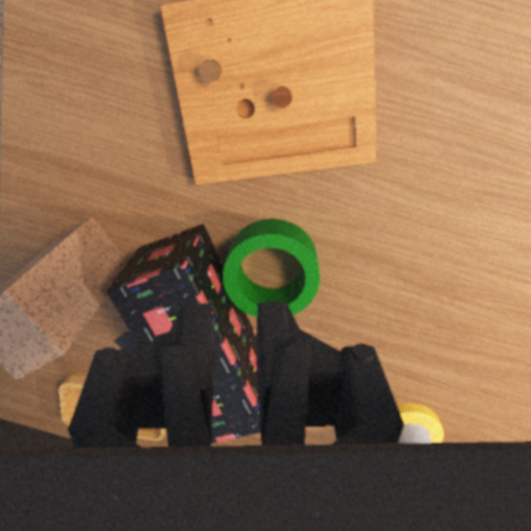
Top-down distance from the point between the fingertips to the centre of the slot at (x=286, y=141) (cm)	2.1
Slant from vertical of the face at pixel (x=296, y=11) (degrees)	90
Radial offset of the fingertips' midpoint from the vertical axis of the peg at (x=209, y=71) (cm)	7.9
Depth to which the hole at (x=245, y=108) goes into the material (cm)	1.3
